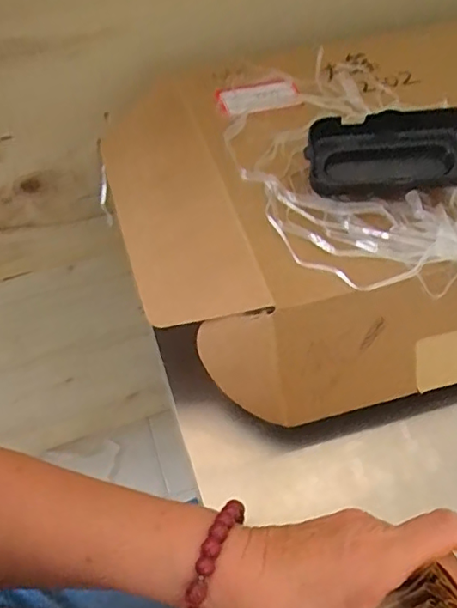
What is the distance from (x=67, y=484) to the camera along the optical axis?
319mm

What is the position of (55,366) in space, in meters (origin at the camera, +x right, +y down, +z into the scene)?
(-0.278, 0.101, 0.900)

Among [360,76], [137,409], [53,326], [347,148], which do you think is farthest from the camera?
[137,409]

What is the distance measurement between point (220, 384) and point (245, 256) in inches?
3.34

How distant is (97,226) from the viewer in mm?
654

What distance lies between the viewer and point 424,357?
36.8 centimetres

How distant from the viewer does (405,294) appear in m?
0.349

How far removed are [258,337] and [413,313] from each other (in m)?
0.100

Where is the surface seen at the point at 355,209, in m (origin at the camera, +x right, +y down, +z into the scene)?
(0.079, -0.058, 0.359)

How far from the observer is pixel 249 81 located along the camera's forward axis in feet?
1.506

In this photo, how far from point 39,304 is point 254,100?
0.435 metres

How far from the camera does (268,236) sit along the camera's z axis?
0.368 m

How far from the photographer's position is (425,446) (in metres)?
0.386

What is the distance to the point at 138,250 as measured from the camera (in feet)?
1.316

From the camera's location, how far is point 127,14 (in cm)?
48.4

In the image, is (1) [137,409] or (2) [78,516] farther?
(1) [137,409]

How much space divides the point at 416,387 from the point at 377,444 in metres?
0.047

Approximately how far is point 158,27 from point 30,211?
22.8 cm

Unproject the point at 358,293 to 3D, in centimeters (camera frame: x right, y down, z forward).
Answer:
(7.8, -0.6, 34.2)

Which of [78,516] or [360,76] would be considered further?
[360,76]

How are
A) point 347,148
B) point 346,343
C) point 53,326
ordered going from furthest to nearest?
point 53,326 → point 347,148 → point 346,343

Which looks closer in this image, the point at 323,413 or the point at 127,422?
the point at 323,413

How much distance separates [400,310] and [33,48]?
1.163 ft
